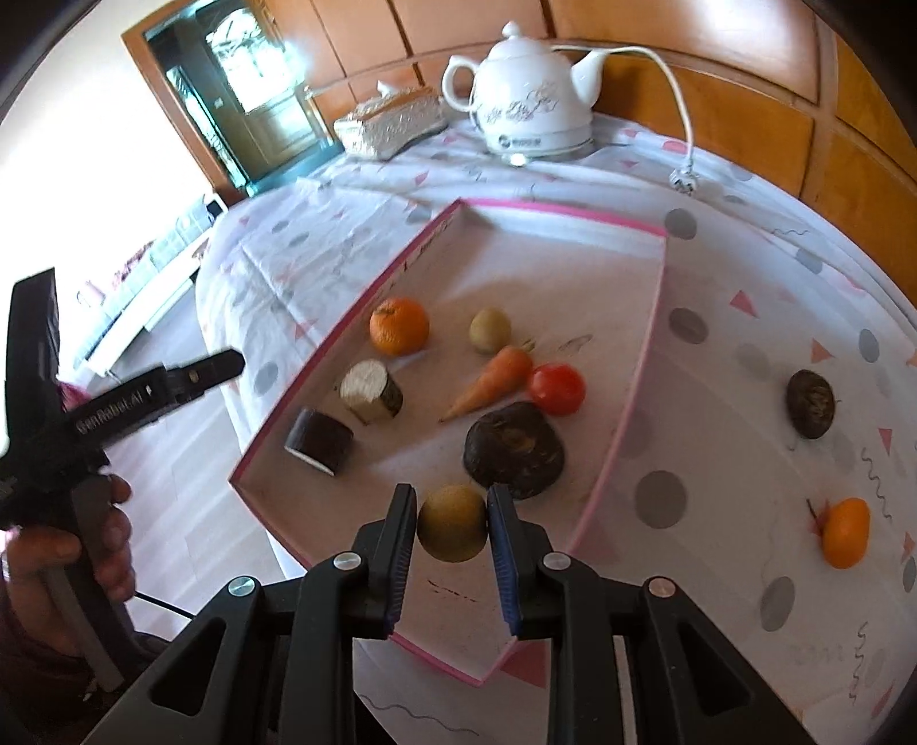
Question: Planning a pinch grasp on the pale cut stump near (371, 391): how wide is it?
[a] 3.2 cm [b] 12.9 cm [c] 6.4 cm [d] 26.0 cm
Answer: a

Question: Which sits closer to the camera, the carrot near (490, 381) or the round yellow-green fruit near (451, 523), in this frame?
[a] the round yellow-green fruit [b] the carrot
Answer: a

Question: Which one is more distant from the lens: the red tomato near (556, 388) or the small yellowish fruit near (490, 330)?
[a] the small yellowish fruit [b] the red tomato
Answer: a

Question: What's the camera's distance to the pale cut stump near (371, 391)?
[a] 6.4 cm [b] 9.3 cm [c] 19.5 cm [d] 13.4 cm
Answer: c

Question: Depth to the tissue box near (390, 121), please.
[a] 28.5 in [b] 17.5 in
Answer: b

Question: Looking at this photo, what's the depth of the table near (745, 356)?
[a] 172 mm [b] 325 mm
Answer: a

